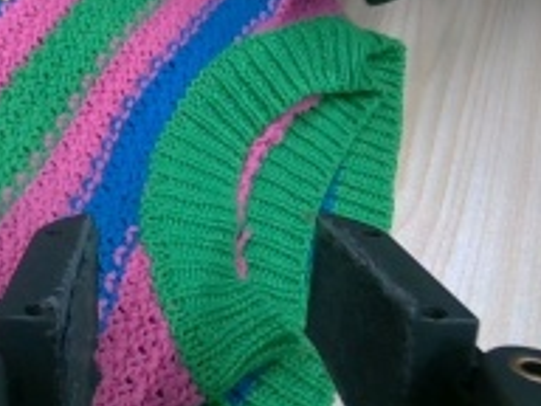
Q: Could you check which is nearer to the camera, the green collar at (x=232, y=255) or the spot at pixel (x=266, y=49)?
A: the green collar at (x=232, y=255)
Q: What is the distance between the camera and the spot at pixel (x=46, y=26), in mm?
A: 149 millimetres
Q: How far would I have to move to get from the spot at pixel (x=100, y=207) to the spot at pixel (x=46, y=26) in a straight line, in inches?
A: 2 inches
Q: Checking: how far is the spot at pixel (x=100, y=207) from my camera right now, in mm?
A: 133 millimetres
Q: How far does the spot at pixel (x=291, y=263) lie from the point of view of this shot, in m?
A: 0.14 metres
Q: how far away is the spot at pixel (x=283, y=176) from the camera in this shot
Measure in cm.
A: 16 centimetres
